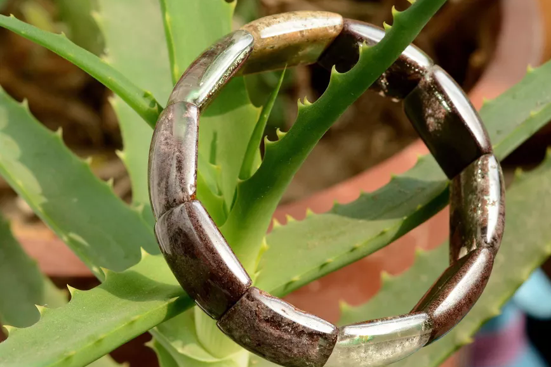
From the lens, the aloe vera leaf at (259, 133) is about 19.4 cm away.
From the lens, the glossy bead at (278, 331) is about 16.9 cm away.
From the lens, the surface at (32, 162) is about 22.3 cm away.
